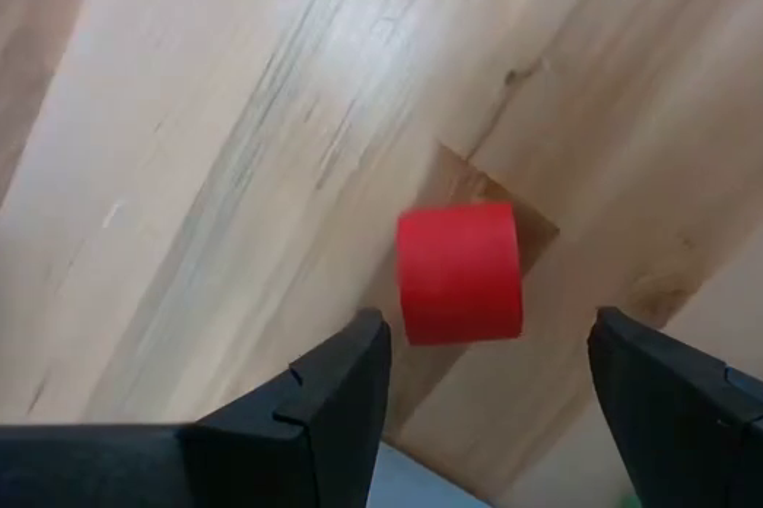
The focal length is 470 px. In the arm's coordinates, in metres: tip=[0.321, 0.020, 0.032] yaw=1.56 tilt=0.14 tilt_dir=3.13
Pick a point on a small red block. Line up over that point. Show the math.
Small red block: pixel (460, 272)
Spot straight below the gripper: (486, 323)
Error right in the picture: about -0.006 m
Error up in the picture: about 0.013 m
Picture right, in the arm's axes = (cos(yaw), sin(yaw)) = (cos(1.56), sin(1.56)) = (0.011, 1.000)
Picture up, in the arm's axes = (-sin(yaw), cos(yaw)) = (-1.000, 0.011)
Move = error right * picture right + error up * picture up = -0.006 * (0.011, 1.000) + 0.013 * (-1.000, 0.011) = (-0.013, -0.006) m
New position = tip + move = (0.321, 0.020) + (-0.013, -0.006) = (0.308, 0.014) m
Length of the move = sqrt((-0.013)^2 + (-0.006)^2) = 0.014 m
Lined up before the move (within 0.02 m)? 0.014 < 0.02, so yes
